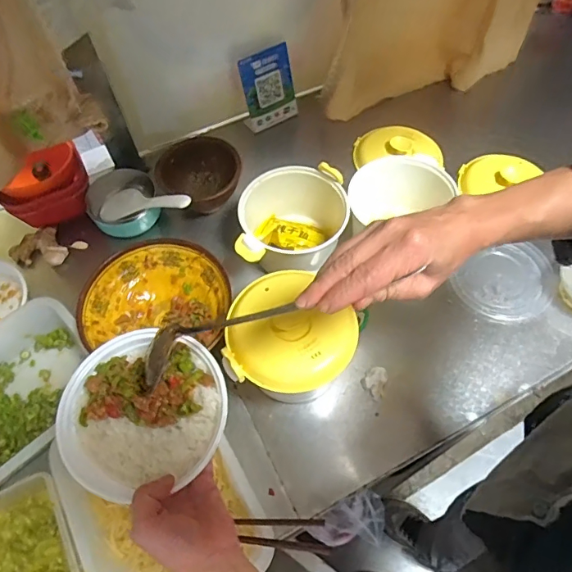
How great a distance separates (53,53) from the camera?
2.129 ft

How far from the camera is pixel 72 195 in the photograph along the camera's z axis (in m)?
0.83

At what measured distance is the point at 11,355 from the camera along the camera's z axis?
28.90 inches

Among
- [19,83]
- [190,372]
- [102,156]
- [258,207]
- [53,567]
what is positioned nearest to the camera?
[190,372]

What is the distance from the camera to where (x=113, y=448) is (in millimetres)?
450

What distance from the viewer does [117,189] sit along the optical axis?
87.4cm

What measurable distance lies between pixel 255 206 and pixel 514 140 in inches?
23.24

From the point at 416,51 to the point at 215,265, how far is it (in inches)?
27.38

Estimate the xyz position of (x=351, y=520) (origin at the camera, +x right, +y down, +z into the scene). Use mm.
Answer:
(115, 410, 799)

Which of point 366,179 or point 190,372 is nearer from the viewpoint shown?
point 190,372

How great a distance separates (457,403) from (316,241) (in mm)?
344

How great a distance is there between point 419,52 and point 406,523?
114.8 cm

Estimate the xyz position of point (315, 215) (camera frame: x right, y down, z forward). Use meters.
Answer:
(0.053, -0.127, 0.827)

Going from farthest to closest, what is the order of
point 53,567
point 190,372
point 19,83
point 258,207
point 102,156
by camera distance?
point 102,156
point 258,207
point 19,83
point 53,567
point 190,372

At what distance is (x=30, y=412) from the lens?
68.3 cm

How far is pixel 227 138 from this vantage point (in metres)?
0.99

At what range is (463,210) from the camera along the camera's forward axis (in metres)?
0.40

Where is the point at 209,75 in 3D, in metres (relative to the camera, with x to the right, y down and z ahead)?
(-0.148, -0.407, 0.886)

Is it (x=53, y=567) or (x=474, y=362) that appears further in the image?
(x=474, y=362)

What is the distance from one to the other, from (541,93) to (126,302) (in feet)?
3.51

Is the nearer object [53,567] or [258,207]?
[53,567]

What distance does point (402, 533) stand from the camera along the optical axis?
1189 millimetres

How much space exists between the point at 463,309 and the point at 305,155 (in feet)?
1.65
